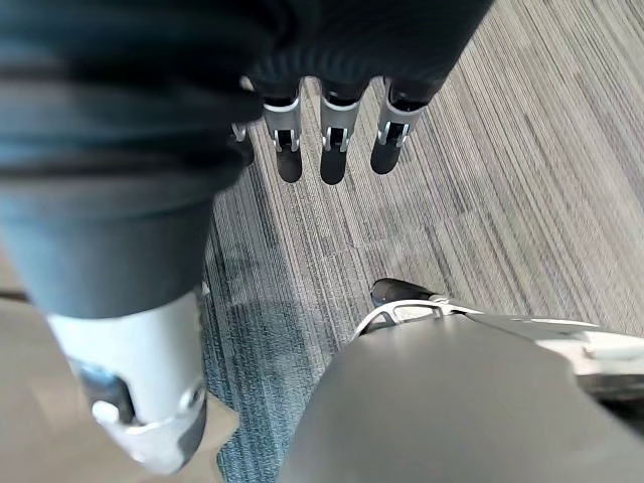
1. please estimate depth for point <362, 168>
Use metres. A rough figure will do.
Maybe 0.63 m.
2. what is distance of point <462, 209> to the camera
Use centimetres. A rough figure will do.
Close to 59 cm.
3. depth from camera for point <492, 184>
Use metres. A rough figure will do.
About 0.59 m.
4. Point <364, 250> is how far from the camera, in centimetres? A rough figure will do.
Point <364, 250> sits about 60 cm away.
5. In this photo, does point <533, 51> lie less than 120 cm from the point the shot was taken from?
yep
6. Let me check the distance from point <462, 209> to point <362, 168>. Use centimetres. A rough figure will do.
Somewhere around 21 cm.
